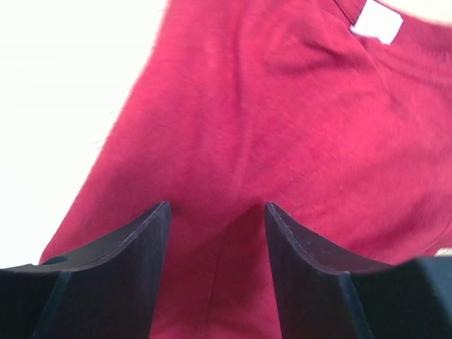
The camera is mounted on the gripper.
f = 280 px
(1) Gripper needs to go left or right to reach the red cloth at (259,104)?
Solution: right
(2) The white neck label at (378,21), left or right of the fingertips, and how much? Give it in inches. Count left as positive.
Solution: -4.2
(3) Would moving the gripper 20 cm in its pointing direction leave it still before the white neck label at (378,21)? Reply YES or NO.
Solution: NO
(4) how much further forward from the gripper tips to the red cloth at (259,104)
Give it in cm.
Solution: 4.7
